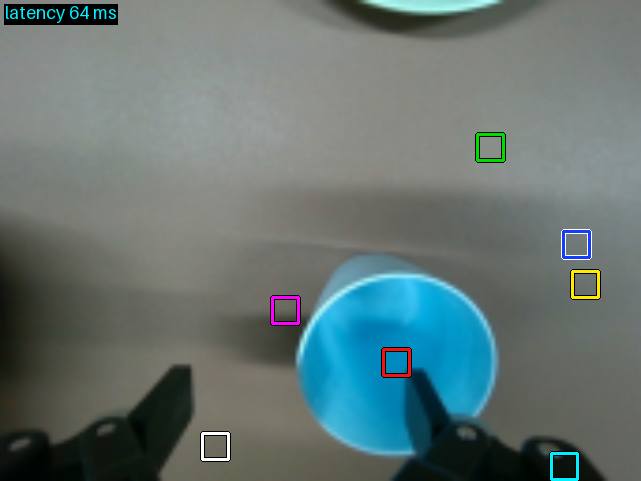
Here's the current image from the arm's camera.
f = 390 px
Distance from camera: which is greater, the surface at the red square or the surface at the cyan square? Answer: The surface at the red square
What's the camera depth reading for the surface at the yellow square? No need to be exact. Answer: 23 centimetres
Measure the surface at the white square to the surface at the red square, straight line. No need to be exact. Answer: 13 centimetres
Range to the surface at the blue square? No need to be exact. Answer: 22 centimetres
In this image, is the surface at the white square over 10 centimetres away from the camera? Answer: Yep
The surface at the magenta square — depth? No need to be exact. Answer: 23 centimetres
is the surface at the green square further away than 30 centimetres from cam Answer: Nope
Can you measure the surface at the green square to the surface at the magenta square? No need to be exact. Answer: 15 centimetres
